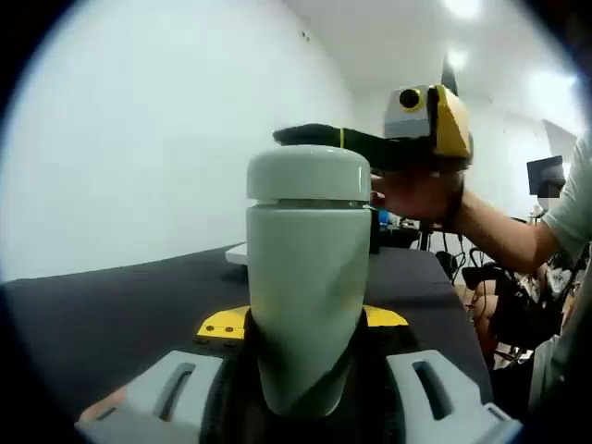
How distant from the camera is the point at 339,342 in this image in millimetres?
80

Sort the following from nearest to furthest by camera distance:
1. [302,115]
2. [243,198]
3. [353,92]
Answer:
[243,198]
[302,115]
[353,92]

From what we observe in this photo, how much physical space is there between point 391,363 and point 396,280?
0.346 metres

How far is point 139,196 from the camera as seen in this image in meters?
0.385

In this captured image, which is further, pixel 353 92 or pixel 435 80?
pixel 353 92

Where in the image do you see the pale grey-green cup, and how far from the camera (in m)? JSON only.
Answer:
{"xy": [307, 277], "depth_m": 0.073}

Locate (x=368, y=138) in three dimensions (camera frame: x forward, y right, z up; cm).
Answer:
(13.6, 5.4, 6.5)

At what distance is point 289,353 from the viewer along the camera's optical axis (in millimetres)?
78

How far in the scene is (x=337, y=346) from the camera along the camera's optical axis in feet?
0.263

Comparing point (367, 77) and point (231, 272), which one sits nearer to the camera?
point (231, 272)

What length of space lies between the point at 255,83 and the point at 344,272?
957 mm

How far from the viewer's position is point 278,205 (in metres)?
0.075

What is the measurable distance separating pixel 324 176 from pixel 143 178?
54.6 cm

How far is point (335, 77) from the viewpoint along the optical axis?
1.615 metres

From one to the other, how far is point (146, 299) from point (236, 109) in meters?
0.723

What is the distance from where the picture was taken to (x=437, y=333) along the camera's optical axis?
161 mm

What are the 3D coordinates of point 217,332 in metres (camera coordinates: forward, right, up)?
(0.076, -0.039, -0.052)

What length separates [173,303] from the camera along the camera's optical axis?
231 mm

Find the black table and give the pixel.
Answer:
(111, 314)
